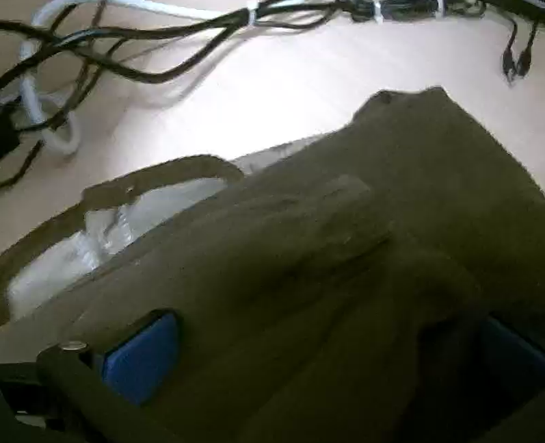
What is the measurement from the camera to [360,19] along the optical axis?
1.141 feet

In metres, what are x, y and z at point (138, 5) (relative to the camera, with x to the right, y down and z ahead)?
(-0.089, -0.137, 0.304)

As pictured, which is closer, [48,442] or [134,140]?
[48,442]

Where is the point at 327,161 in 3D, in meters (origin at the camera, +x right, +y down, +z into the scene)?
(0.020, -0.022, 0.185)

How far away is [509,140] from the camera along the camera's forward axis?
247mm

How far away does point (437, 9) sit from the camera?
0.335 meters

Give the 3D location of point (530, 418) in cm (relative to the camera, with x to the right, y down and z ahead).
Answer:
(3.9, 3.1, 6.7)

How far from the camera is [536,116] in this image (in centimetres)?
25.7

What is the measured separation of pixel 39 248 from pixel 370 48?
0.237 meters

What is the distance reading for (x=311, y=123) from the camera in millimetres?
277

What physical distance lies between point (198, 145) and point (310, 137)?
6.2 cm

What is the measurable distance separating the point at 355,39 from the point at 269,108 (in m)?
0.093

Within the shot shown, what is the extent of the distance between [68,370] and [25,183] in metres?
0.225

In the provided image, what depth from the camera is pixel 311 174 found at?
0.180m

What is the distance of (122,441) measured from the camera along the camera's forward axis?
0.224 feet

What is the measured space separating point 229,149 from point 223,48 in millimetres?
110

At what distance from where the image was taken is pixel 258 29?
357mm

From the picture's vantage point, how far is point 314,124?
10.91 inches

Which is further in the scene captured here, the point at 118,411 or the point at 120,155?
the point at 120,155

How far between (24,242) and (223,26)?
0.201m
